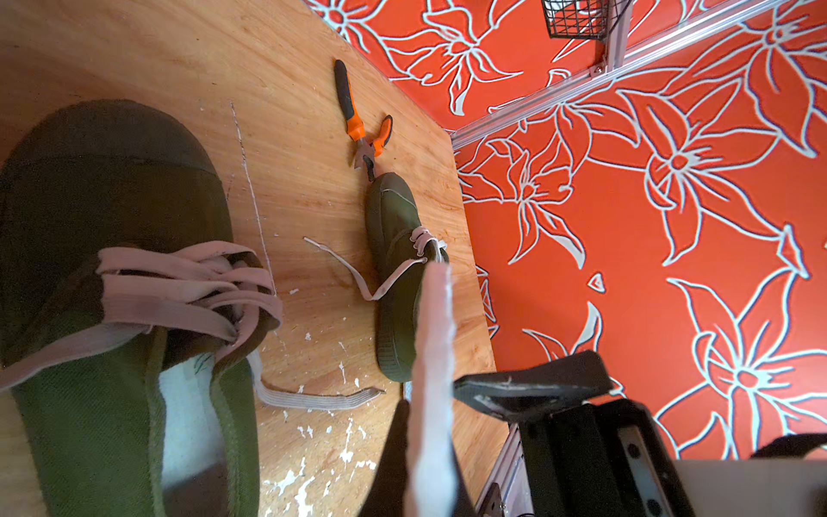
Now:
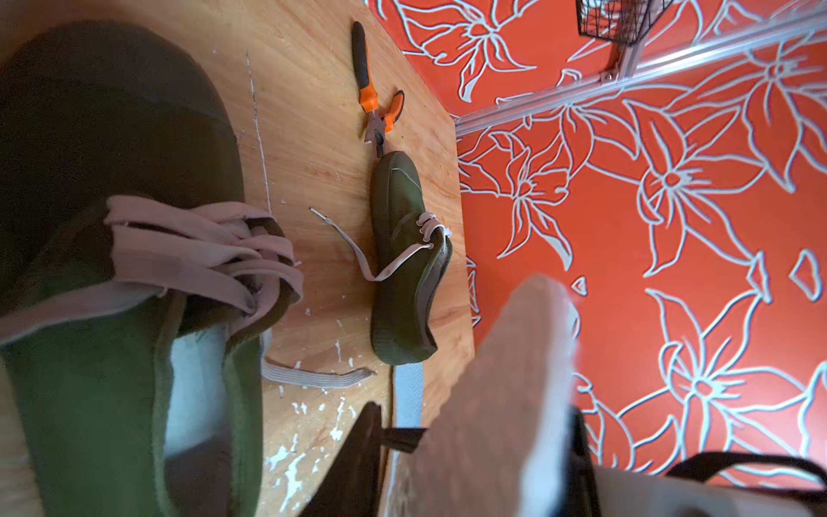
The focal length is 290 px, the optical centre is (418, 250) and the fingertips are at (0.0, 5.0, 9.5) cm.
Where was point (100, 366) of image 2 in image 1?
[101, 401]
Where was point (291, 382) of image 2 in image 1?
[295, 406]
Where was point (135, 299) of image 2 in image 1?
[124, 338]
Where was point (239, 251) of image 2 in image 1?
[216, 285]
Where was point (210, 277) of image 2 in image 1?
[189, 311]
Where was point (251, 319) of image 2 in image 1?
[232, 347]
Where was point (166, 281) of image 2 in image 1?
[149, 319]
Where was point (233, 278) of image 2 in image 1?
[211, 310]
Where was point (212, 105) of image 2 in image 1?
[196, 157]
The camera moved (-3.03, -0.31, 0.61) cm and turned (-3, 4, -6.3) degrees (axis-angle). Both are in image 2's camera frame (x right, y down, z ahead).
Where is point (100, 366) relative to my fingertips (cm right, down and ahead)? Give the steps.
Same point in image 1: (101, 401)
Lens distortion: small
Without the rotation = (101, 401) rotated by (3, -4, 6.3) degrees = (46, 356)
Disparity in x = 46 − 100 = -54 px
Pixels from centre = 46 − 418 = -372 px
Depth = (focal length × move right − pixels from centre × move ahead) ÷ disparity = (290 × (-3.03) − (-372) × 0.61) ÷ (-54) = (-878.7 − (-226.92)) ÷ (-54) = -651.78 ÷ (-54) = 12.1 cm
Right of the camera ≈ -13.3 cm
Down from the camera ≈ 4.6 cm
Offset = (right, down, depth) − fingertips = (-13.3, 4.6, 12.1) − (0.0, 5.0, 9.5) = (-13.3, -0.4, 2.6) cm
Between the fingers? no
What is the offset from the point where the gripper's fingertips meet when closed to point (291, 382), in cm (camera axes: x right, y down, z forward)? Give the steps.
Same point in image 1: (295, 406)
Lens distortion: small
Without the rotation = (295, 406) rotated by (3, -4, 6.3) degrees = (258, 376)
Disparity in x = 258 − 291 = -33 px
Pixels from centre = 258 − 418 = -160 px
Depth = (focal length × move right − pixels from centre × move ahead) ÷ disparity = (290 × (-3.03) − (-160) × 0.61) ÷ (-33) = (-878.7 − (-97.6)) ÷ (-33) = -781.1 ÷ (-33) = 23.7 cm
Right of the camera ≈ -10.4 cm
Down from the camera ≈ 10.1 cm
Offset = (right, down, depth) − fingertips = (-10.4, 10.1, 23.7) − (0.0, 5.0, 9.5) = (-10.4, 5.1, 14.2) cm
Between the fingers? no
